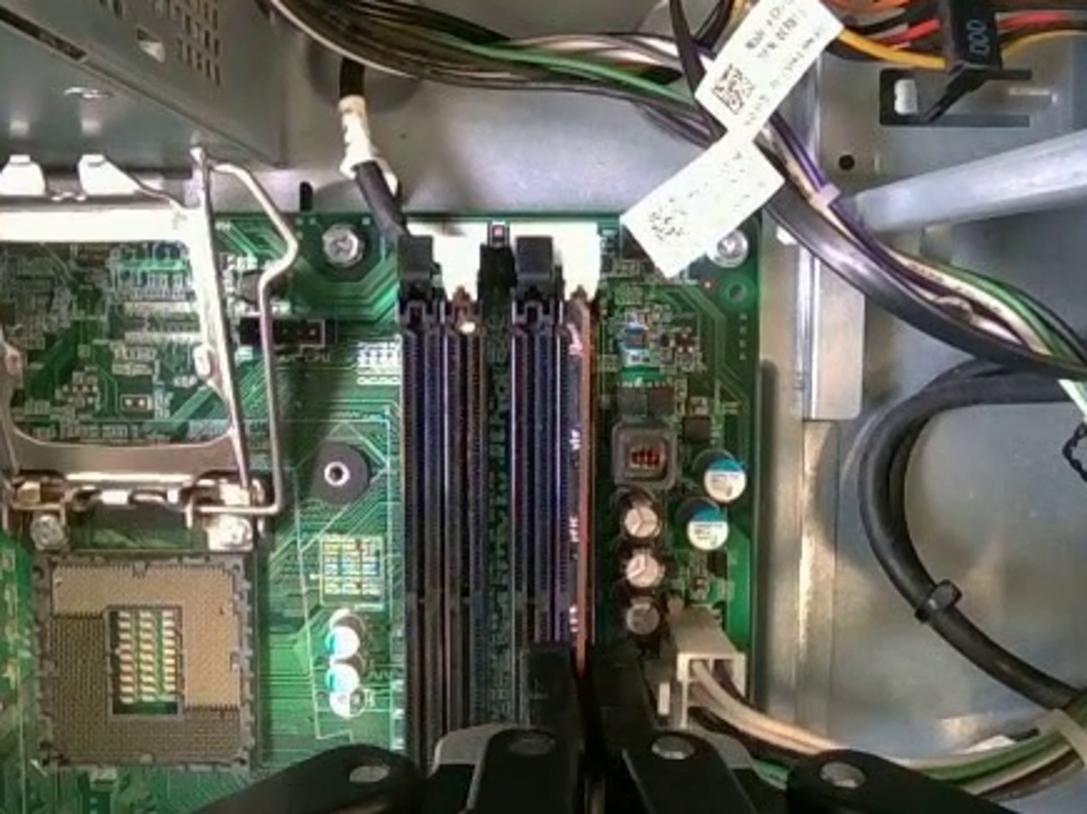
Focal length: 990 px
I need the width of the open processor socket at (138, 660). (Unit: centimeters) 4.1 centimeters
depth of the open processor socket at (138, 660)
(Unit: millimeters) 192 millimeters
